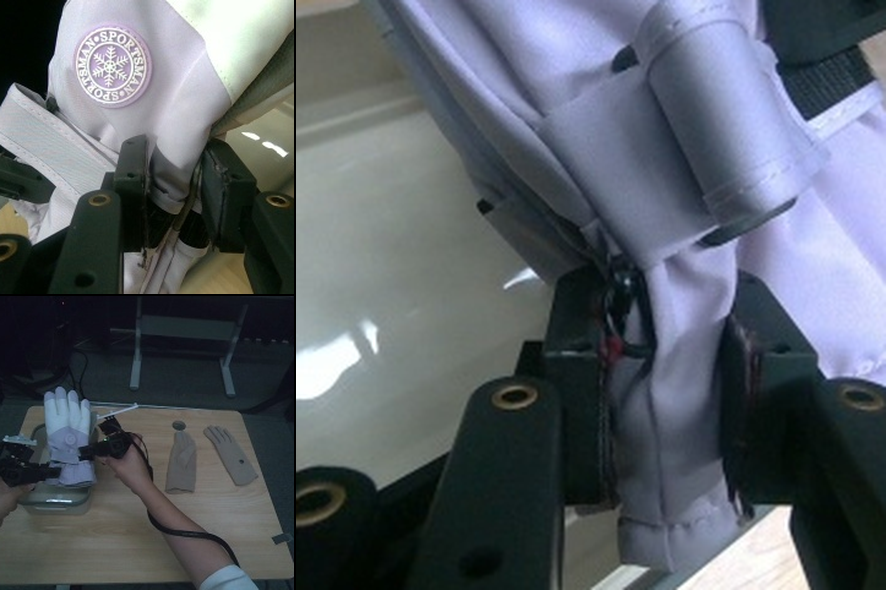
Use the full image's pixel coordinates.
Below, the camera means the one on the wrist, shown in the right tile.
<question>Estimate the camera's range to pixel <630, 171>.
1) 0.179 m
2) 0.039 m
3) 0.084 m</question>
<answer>3</answer>
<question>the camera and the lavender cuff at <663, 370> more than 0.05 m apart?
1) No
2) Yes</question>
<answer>2</answer>
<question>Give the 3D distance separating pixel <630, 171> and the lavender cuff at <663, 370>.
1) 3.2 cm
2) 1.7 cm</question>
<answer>1</answer>
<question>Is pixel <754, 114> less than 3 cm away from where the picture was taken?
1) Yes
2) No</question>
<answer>2</answer>
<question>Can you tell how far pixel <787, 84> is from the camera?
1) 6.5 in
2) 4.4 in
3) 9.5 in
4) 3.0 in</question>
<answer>2</answer>
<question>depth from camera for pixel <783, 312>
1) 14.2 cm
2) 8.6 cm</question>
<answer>2</answer>
